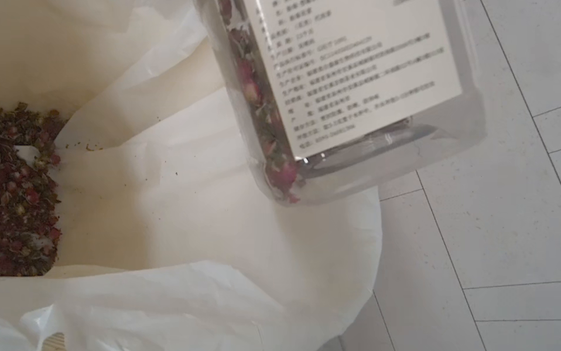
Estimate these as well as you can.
Input: Is point (329, 68) farther from the camera than point (142, 89), or is it the other way around?
Output: Farther: point (142, 89)
Input: Is point (376, 330) farther from the camera than point (0, 77), or is it the other way around?
Output: Farther: point (376, 330)
Input: Is point (514, 91) farther from the camera than point (204, 321), or is it the other way around?
Output: Farther: point (514, 91)
Input: Distance of point (188, 67) from the lens?
Output: It's 32.0 cm away.
